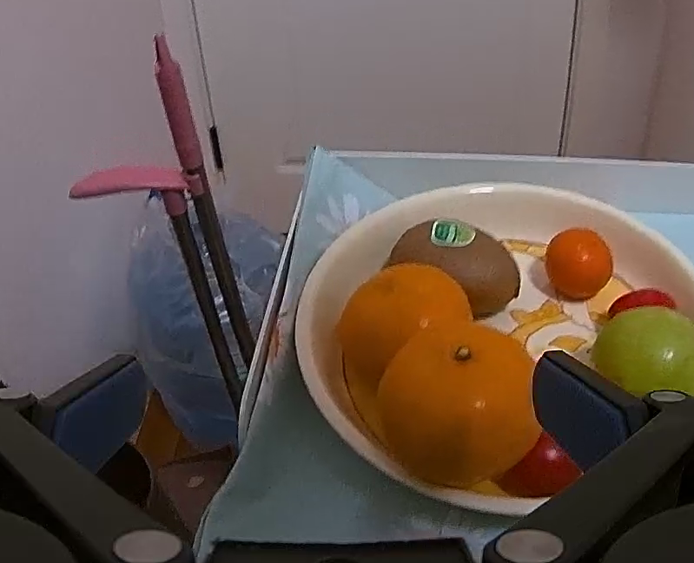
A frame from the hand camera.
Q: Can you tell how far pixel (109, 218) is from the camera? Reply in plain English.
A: The estimated depth of pixel (109, 218) from the camera is 1073 millimetres.
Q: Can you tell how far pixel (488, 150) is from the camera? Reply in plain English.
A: The estimated depth of pixel (488, 150) from the camera is 1364 millimetres.
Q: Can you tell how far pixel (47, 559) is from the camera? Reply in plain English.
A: The estimated depth of pixel (47, 559) from the camera is 59 millimetres.
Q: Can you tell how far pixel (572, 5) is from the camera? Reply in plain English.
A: The estimated depth of pixel (572, 5) from the camera is 1110 millimetres.
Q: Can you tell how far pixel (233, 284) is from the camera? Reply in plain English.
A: The estimated depth of pixel (233, 284) from the camera is 627 millimetres.
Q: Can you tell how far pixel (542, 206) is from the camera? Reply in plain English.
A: The estimated depth of pixel (542, 206) from the camera is 353 millimetres.
